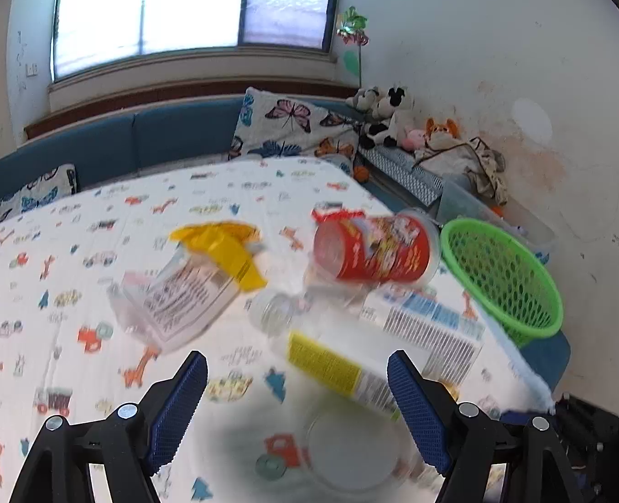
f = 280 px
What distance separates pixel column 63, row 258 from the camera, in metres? 0.285
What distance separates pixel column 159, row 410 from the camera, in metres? 0.066
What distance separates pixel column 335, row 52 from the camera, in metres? 1.721
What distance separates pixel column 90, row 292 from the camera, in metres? 0.250
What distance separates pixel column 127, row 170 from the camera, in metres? 1.031
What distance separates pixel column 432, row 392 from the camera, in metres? 0.080
